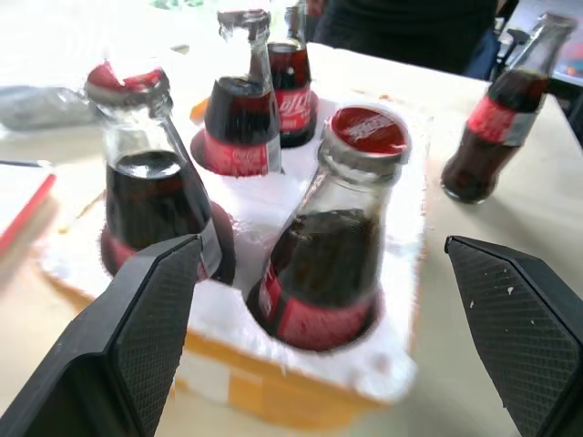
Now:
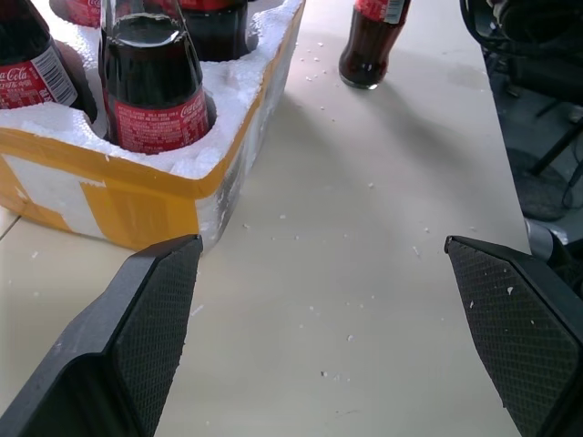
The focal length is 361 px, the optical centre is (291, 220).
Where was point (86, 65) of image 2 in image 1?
[235, 227]
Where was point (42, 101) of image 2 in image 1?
[196, 276]
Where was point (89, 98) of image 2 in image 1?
[230, 259]
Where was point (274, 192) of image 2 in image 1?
hidden
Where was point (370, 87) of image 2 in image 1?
[477, 202]
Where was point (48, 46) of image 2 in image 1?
[210, 217]
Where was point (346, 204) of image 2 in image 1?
hidden
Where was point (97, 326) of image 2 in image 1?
on the gripper
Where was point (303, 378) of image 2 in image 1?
out of view
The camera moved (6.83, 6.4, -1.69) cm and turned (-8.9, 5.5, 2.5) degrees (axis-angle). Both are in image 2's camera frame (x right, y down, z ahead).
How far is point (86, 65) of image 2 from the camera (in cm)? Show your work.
Same point in image 1: (235, 227)
Lens distortion: small
Corrected for the turn = (235, 227) rotated by (8.9, -5.5, -2.5) degrees = (197, 173)
Parallax in x = 197 − 86 = 111 px
Pixels from centre = 197 − 291 = -94 px
Depth = (focal length × move right − pixels from centre × move ahead) / parallax = (361 × 6.83 − (-94) × (-1.69)) / 111 = (2465.63 − 158.86) / 111 = 2306.77 / 111 = 20.8 cm
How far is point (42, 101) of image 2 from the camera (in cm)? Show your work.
Same point in image 1: (196, 276)
Lens distortion: small
Corrected for the turn = (196, 276) rotated by (8.9, -5.5, -2.5) degrees = (161, 225)
Parallax in y = 225 − 101 = 124 px
Pixels from centre = 225 − 220 = 5 px
Depth = (focal length × move down − pixels from centre × move ahead) / parallax = (361 × 6.4 − 5 × (-1.69)) / 124 = (2310.4 − (-8.45)) / 124 = 2318.85 / 124 = 18.7 cm
